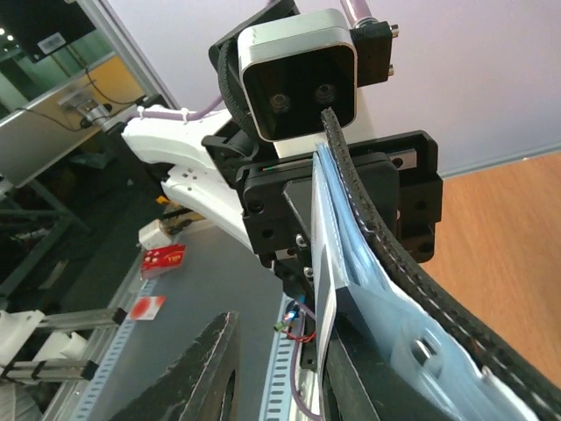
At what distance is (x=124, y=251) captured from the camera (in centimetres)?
280.7

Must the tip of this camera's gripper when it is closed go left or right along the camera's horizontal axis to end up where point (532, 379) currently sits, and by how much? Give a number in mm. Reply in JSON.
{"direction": "right", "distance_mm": 39}

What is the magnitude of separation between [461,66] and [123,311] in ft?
2.583

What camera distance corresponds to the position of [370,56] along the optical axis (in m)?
0.127

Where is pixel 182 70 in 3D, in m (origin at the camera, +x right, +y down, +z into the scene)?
(-0.175, -0.252, 0.631)

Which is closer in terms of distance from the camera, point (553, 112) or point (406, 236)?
point (406, 236)

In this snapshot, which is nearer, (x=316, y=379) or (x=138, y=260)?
(x=316, y=379)

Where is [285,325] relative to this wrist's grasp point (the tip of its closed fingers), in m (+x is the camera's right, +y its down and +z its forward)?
(0.010, 0.137, 0.404)

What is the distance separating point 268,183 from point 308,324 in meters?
0.086

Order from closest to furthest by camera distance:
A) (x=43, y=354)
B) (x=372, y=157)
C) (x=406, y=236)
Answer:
(x=372, y=157) < (x=406, y=236) < (x=43, y=354)

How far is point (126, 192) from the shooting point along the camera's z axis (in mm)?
3820

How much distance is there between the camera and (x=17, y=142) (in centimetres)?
73.0

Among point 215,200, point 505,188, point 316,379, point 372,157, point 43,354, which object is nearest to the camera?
point 316,379

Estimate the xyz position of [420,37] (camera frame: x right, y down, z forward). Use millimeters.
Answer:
(221, -265, 530)

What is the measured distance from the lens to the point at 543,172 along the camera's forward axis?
1.703ft

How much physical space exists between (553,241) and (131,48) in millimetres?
714

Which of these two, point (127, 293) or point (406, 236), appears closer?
point (406, 236)

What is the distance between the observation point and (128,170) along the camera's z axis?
46.1cm

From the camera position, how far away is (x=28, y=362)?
0.721 m

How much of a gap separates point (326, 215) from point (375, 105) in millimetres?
582

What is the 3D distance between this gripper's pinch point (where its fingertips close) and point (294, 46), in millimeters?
91

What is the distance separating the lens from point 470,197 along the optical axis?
0.548m

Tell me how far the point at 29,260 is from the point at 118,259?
101.7 centimetres

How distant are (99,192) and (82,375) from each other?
13.492 ft

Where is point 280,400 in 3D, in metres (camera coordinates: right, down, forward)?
(0.003, 0.249, 0.444)

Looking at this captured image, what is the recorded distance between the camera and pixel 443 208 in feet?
1.826

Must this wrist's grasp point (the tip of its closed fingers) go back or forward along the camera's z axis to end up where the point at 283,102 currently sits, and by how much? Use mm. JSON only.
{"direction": "forward", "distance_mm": 37}
